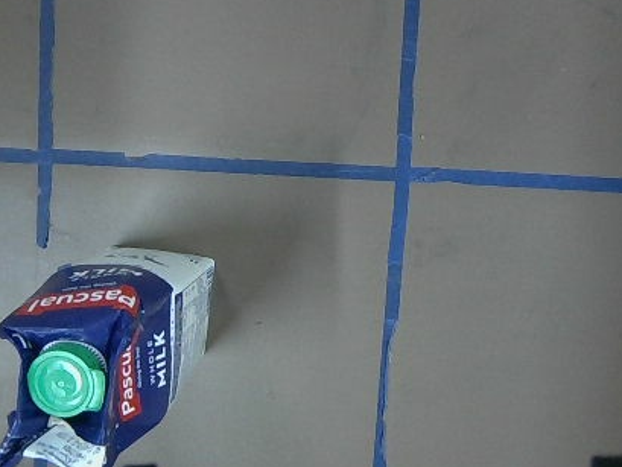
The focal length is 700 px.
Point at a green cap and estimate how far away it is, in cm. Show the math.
Pixel: (66, 376)
Opposite edges: (28, 379), (105, 379)
Size in the image = 105 - 28 = 77 px
Real size ≈ 3.5 cm
Depth = focal length × real size / size in the image = 700 × 3.5 / 77 = 31.8 cm
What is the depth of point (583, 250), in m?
0.485
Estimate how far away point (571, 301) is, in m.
0.489
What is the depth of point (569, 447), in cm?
50.2
